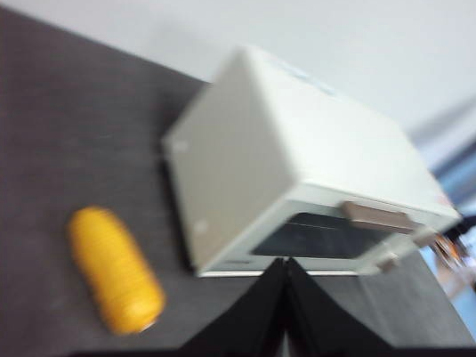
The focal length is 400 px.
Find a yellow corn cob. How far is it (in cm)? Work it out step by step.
Position in the image: (126, 288)
Edges: (86, 207), (144, 329)
Apparent size = √((144 - 86)² + (329 - 207)²) = 135 px
Physical size ≈ 13.3 cm
Depth = focal length · physical size / apparent size = 400 · 13.3 / 135 = 39.4 cm
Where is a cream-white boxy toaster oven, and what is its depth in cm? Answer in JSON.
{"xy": [286, 170], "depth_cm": 37.1}
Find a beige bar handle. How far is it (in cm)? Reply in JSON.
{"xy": [365, 217], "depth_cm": 42.7}
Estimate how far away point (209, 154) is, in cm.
46.1
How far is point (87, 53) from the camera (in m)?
0.596
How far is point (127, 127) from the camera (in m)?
0.555
